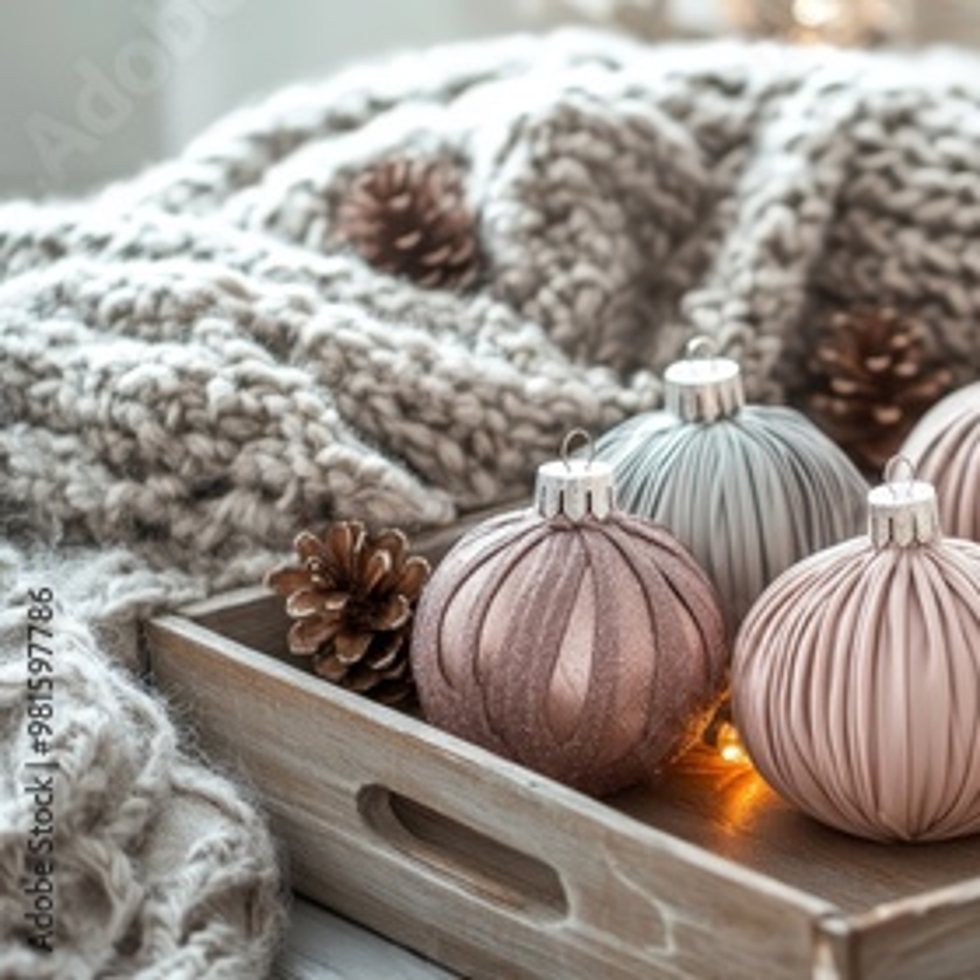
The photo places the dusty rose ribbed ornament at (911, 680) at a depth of 96 centimeters.
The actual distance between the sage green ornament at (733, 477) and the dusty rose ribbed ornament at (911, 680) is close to 11 centimeters.
